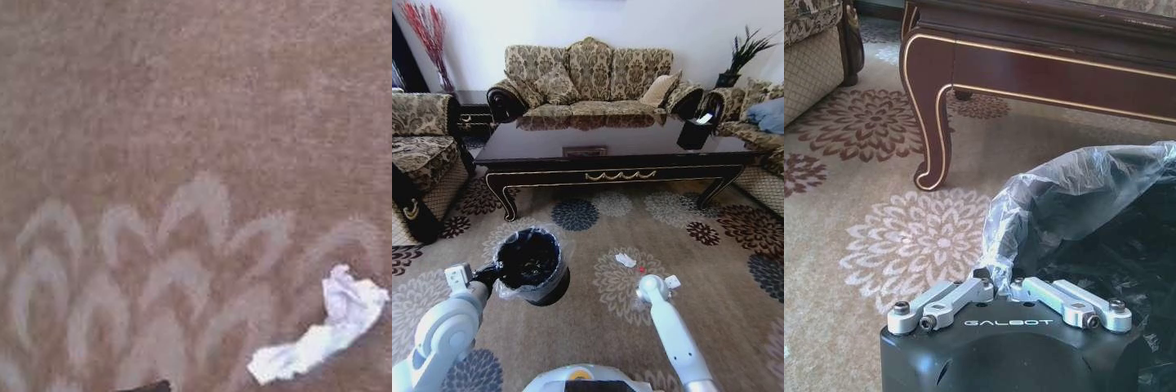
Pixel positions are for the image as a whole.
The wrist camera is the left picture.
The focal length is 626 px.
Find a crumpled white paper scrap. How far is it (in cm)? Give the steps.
Pixel: (322, 332)
Edge pixels: (276, 379), (369, 279)
Apparent span = √((369 - 276)² + (379 - 279)²) = 137 px
Actual span ≈ 6.9 cm
Distance from the camera = focal length · actual span / apparent span = 626 · 6.9 / 137 = 31.5 cm
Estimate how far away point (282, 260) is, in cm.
34.1
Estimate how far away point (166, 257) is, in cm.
35.6
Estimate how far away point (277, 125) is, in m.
0.39
